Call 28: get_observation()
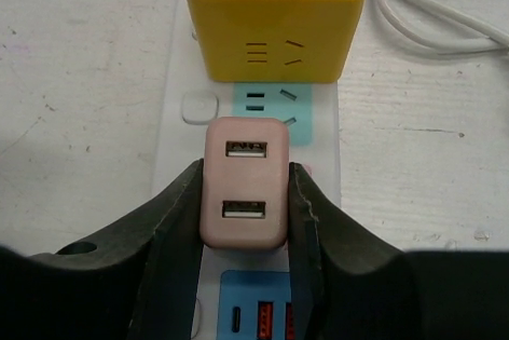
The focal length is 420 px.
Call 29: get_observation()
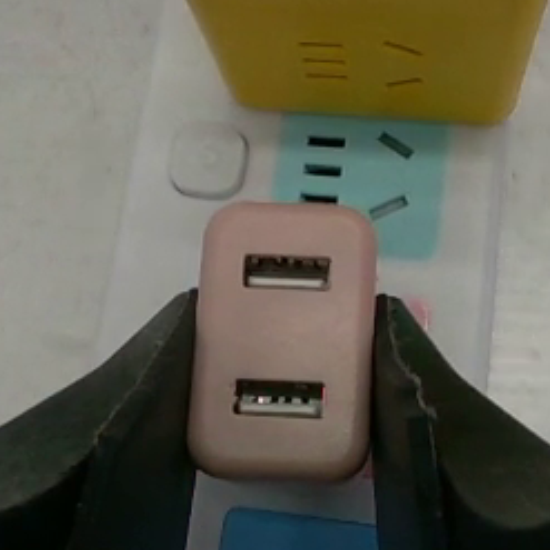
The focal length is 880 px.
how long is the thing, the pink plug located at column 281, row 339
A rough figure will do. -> Around 4cm
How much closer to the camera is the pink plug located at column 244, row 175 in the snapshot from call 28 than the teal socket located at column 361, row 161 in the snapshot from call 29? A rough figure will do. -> 5cm
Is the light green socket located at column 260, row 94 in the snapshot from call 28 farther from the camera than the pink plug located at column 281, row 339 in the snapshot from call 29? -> Yes
